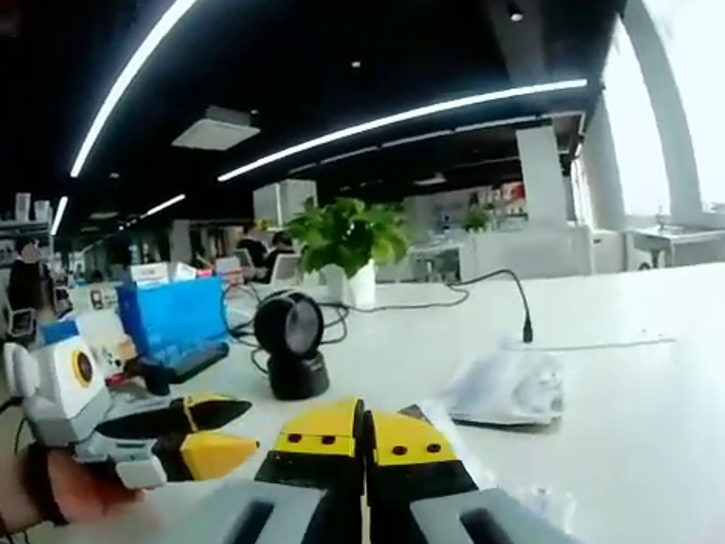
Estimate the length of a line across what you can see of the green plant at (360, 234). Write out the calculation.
Real size: about 27.9 cm
Edges: (304, 246), (402, 226)
Apparent size = sqrt((402 - 304)^2 + (246 - 226)^2) = 100 px
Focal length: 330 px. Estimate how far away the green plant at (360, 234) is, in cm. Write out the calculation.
Distance from the camera = focal length * real size / apparent size = 330 * 27.9 / 100 = 92.1 cm
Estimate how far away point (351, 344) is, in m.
0.594
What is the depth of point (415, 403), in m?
0.348
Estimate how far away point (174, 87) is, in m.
2.698
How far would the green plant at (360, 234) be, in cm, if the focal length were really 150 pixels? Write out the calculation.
Distance from the camera = focal length * real size / apparent size = 150 * 27.9 / 100 = 41.9 cm
